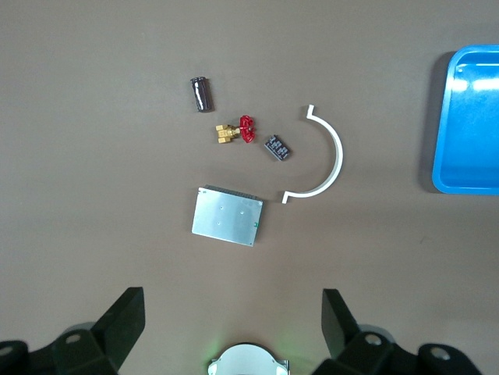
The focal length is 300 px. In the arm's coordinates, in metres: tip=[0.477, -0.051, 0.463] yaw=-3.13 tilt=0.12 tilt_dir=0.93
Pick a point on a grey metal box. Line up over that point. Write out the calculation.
Grey metal box: at (228, 214)
Going straight down, the gripper lands at: (263, 180)
Gap right in the image ~ -0.070 m
Gap up in the image ~ -0.064 m
Image right, in the arm's axes = (cos(yaw), sin(yaw)) = (cos(-3.13), sin(-3.13)) = (-1.000, -0.012)
Image up, in the arm's axes = (-sin(yaw), cos(yaw)) = (0.012, -1.000)
Move = gap right * image right + gap up * image up = -0.070 * (-1.000, -0.012) + (-0.064) * (0.012, -1.000) = (0.069, 0.065) m
New position = tip + move = (0.477, -0.051) + (0.069, 0.065) = (0.546, 0.014) m
Length of the move = sqrt(0.069**2 + 0.065**2) = 0.095 m
Lined up already (within 0.02 m)? 0.095 >= 0.02, so no
